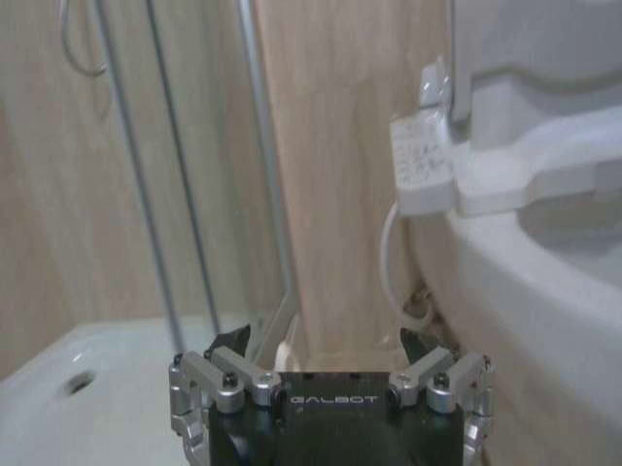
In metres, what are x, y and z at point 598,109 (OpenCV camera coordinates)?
(0.402, -0.132, 0.436)

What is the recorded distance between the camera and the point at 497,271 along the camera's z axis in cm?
33.4

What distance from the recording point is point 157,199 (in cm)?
46.3

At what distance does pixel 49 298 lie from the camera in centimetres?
104.7

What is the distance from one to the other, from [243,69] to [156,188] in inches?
15.54

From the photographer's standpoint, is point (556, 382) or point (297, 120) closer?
point (556, 382)

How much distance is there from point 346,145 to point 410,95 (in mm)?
180

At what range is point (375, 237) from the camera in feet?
2.727

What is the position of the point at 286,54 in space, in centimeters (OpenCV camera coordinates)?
(-6.9, -35.2, 81.8)

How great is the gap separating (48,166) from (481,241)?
122.6cm

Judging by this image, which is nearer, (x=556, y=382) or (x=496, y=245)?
(x=556, y=382)

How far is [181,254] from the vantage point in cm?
49.2

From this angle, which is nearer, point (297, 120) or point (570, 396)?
point (570, 396)

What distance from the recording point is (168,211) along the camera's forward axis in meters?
0.475

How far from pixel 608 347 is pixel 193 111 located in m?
0.586

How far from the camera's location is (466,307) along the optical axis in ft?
1.319

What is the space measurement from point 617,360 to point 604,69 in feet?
1.125

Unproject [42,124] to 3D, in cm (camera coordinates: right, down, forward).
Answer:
(-83.7, -25.6, 97.1)

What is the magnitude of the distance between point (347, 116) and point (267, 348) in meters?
0.471

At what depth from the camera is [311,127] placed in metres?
0.826

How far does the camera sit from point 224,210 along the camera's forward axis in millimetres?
647

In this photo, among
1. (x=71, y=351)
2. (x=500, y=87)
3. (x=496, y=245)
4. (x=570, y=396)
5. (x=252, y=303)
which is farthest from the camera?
(x=71, y=351)

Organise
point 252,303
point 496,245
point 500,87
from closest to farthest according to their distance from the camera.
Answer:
point 496,245, point 500,87, point 252,303
